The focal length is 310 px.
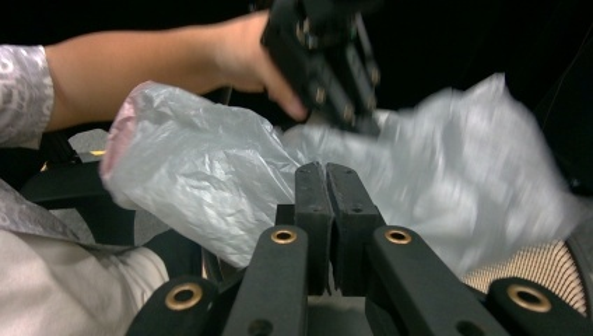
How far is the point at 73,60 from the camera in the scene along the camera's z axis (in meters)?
0.346

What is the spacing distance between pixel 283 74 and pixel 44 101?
32.2 cm

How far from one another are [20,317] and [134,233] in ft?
1.162

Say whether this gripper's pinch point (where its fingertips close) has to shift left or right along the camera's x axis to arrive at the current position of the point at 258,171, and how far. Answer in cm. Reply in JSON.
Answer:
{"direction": "left", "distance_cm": 2.4}

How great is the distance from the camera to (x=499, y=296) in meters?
0.056

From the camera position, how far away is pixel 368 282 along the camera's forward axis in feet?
0.261

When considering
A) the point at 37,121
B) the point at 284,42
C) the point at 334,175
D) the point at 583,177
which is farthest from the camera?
the point at 583,177

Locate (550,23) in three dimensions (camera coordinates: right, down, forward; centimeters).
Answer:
(102.6, -58.3, 121.8)

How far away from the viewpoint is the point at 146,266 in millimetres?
477

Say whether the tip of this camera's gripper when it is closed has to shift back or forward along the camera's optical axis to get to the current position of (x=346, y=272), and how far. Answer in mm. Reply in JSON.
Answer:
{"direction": "back", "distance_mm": 28}

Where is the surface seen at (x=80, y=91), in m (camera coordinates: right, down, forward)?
(-0.255, -0.090, 0.357)

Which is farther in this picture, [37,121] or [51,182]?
[51,182]

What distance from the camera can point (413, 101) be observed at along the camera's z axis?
5.294ft

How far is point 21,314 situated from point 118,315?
0.319 ft

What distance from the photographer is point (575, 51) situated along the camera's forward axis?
1.313 meters

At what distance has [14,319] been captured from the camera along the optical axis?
27.0 cm

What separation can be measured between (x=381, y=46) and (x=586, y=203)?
1.238 meters

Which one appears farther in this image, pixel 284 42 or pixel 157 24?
pixel 157 24

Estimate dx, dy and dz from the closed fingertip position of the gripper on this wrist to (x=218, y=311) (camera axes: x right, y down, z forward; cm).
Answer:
(-2.4, 2.2, -5.3)

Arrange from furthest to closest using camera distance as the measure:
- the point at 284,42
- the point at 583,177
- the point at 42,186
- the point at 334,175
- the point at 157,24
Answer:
the point at 583,177
the point at 157,24
the point at 42,186
the point at 284,42
the point at 334,175

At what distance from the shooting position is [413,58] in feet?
4.711

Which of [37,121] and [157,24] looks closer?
[37,121]

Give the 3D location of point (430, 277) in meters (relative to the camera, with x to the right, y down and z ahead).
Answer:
(0.027, 0.022, 0.060)

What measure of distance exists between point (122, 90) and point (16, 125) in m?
0.128

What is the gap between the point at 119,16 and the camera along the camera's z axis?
3.413 ft

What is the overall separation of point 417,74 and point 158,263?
1447mm

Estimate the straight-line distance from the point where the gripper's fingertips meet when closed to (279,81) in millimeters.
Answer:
128
